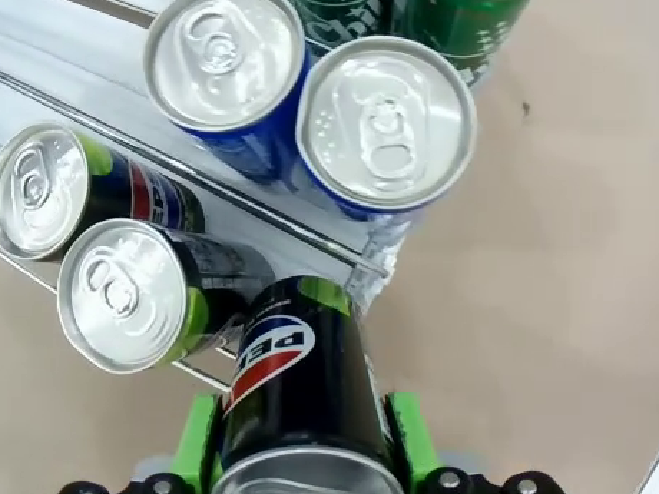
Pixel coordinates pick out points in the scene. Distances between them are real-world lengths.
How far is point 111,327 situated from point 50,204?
0.169ft

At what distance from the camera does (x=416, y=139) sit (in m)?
0.145

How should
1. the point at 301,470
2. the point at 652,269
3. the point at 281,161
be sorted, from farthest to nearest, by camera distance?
1. the point at 652,269
2. the point at 281,161
3. the point at 301,470

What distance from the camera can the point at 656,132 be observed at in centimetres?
28.0

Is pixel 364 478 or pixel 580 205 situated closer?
pixel 364 478

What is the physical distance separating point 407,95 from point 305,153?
3.4 centimetres

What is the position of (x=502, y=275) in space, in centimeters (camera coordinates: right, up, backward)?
(9.8, -1.6, -28.2)

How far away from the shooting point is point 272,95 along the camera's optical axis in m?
0.146

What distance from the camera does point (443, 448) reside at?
280mm

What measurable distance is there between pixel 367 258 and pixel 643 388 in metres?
0.197

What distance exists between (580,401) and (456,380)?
3.23 inches

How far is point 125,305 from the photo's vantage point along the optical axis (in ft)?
0.541

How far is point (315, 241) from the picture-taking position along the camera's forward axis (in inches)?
11.14

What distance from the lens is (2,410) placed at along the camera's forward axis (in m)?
0.296

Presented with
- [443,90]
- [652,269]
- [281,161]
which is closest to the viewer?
[443,90]

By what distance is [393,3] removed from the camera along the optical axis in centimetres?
19.0

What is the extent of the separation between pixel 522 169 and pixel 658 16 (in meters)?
0.165

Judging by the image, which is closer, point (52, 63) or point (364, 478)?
point (364, 478)

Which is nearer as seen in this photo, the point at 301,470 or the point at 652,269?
the point at 301,470

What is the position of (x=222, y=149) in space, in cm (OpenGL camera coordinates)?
(-3.6, 3.3, -17.1)

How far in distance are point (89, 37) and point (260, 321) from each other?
24.3 cm

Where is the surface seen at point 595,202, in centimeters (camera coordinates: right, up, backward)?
(15.9, 2.7, -28.1)

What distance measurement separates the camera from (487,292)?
282 mm
